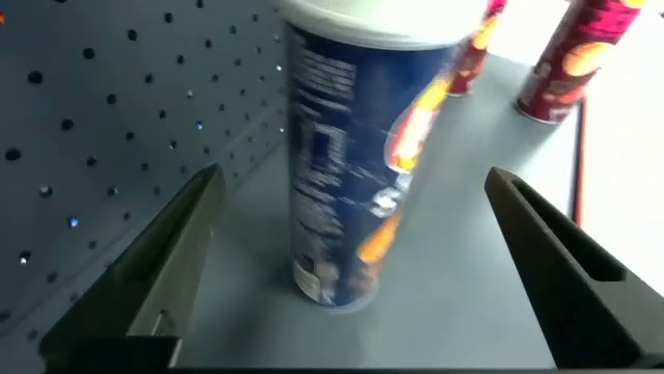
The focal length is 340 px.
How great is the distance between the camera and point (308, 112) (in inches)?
5.23

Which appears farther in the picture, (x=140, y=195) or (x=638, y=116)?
(x=638, y=116)

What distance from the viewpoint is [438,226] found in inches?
12.00

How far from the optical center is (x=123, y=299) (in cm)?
7.3

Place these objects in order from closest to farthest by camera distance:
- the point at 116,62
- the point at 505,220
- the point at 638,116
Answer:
the point at 505,220 → the point at 116,62 → the point at 638,116

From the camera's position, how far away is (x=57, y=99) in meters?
0.16

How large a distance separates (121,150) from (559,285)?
0.723 ft

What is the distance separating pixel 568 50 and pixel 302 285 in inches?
14.66

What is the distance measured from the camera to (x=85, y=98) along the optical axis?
17.0 centimetres

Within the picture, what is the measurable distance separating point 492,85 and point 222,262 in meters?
0.43

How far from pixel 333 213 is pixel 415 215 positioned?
0.17m

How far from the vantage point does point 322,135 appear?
0.14 meters

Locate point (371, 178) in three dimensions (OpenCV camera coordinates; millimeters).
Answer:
(18, -7, 149)

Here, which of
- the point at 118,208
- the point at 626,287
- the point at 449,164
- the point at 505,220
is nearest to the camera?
the point at 626,287

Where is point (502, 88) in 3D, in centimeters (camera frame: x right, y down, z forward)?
(24.0, -14.8, 47.2)

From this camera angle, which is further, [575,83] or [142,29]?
[575,83]

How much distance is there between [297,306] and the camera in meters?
0.25

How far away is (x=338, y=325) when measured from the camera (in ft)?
0.80

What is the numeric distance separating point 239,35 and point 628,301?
26.1cm

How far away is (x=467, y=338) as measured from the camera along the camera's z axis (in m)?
0.24

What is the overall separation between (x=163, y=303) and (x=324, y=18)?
3.59 inches

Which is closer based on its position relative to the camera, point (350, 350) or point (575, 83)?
point (350, 350)

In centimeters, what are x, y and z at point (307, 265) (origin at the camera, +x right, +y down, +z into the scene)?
(-1.5, 4.4, 21.2)
